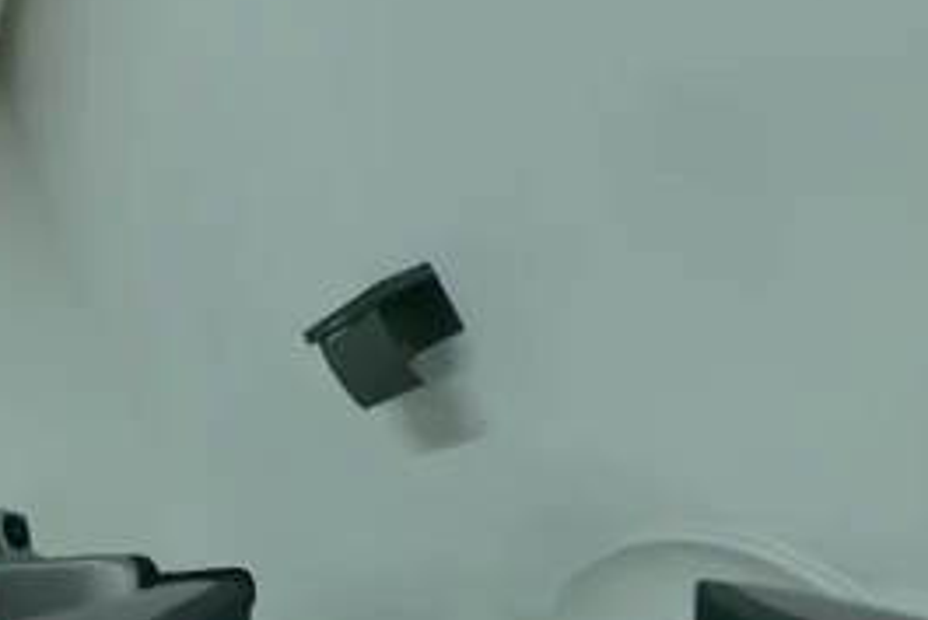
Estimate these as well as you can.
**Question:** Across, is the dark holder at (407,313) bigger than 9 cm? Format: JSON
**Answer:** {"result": true}

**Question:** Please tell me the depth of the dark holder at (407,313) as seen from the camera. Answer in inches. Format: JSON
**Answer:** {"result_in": 26.4}

